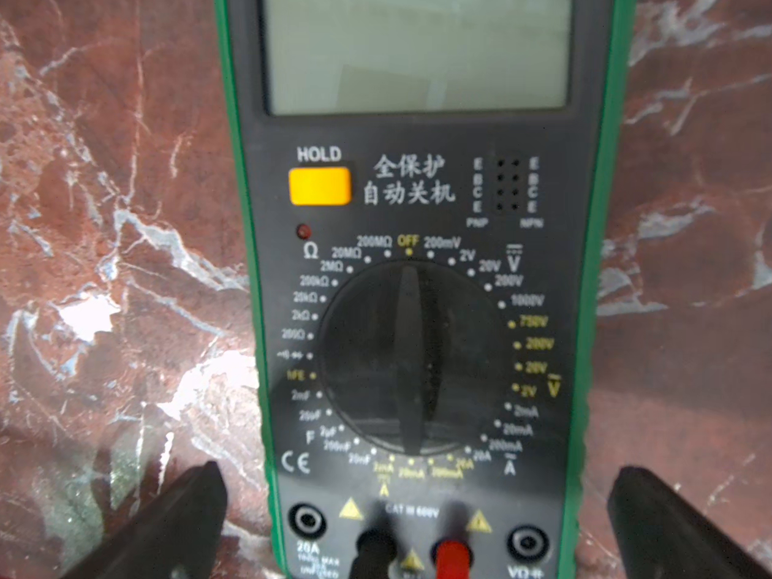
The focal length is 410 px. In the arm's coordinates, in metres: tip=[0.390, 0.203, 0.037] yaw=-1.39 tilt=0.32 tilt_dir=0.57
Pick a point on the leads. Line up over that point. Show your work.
Leads: at (450, 559)
Going straight down, the gripper lands at: (418, 473)
Error right in the picture ~ 0.008 m
Error up in the picture ~ -0.020 m
Picture right, in the arm's axes = (cos(yaw), sin(yaw)) = (cos(-1.39), sin(-1.39)) = (0.180, -0.984)
Picture up, in the arm's axes = (-sin(yaw), cos(yaw)) = (0.984, 0.180)
Move = error right * picture right + error up * picture up = 0.008 * (0.180, -0.984) + (-0.020) * (0.984, 0.180) = (-0.018, -0.011) m
New position = tip + move = (0.390, 0.203) + (-0.018, -0.011) = (0.372, 0.192) m
Length of the move = sqrt((-0.018)**2 + (-0.011)**2) = 0.021 m
Lined up to begin with (within 0.02 m)? 0.021 >= 0.02, so no
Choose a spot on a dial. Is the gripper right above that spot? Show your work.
Dial: at (412, 356)
Going straight down, the gripper lands at: (418, 473)
Error right in the picture ~ -0.002 m
Error up in the picture ~ 0.028 m
Picture right, in the arm's axes = (cos(yaw), sin(yaw)) = (cos(-1.39), sin(-1.39)) = (0.180, -0.984)
Picture up, in the arm's axes = (-sin(yaw), cos(yaw)) = (0.984, 0.180)
Move = error right * picture right + error up * picture up = -0.002 * (0.180, -0.984) + 0.028 * (0.984, 0.180) = (0.027, 0.007) m
New position = tip + move = (0.390, 0.203) + (0.027, 0.007) = (0.417, 0.210) m
Length of the move = sqrt(0.027**2 + 0.007**2) = 0.028 m
Lined up (within 0.02 m)? 0.028 >= 0.02, so no
